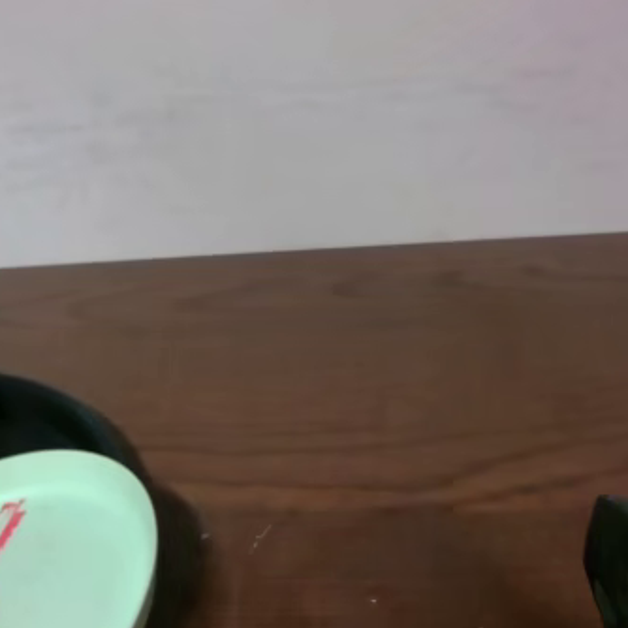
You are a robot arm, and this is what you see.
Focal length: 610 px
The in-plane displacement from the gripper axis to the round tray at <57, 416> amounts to 14 cm left and 14 cm down.
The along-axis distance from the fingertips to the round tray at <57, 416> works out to 26 cm.
